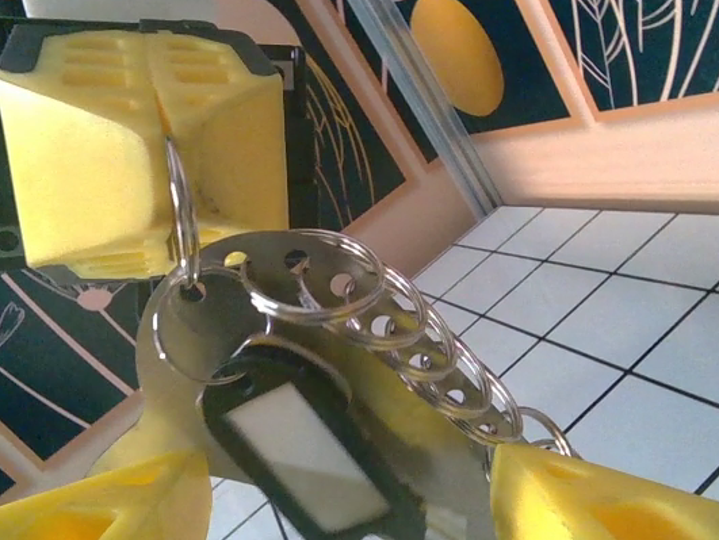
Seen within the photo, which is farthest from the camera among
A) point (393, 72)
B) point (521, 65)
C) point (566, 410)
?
point (393, 72)

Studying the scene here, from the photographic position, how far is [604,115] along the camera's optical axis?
58.7 cm

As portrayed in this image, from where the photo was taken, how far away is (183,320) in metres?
0.083

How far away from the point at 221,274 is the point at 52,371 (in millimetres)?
734

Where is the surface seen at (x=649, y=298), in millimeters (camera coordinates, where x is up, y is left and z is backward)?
(-25, -254, -476)

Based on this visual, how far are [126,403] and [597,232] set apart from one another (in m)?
0.648

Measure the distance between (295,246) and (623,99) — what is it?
1.860ft

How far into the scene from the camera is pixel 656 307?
46.3cm

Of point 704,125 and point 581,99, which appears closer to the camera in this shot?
point 704,125

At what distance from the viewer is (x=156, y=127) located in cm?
7.9

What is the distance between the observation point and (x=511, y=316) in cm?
57.5

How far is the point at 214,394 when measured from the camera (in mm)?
87

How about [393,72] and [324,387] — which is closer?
[324,387]

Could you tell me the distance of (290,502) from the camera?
0.101 metres

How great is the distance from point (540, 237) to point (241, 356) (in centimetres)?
64.4

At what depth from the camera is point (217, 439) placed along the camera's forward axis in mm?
93

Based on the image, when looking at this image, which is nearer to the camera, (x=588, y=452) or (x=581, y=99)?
(x=588, y=452)

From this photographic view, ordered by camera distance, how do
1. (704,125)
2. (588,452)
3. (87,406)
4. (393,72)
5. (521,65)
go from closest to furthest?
(588,452) → (704,125) → (521,65) → (87,406) → (393,72)

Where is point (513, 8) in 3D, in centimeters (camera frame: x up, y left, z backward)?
(28.5, -16.8, -59.2)

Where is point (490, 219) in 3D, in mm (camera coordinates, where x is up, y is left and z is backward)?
(75, -196, -810)

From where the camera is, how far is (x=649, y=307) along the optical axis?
467mm

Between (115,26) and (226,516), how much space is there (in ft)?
1.780

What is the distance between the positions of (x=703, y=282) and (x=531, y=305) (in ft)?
0.521
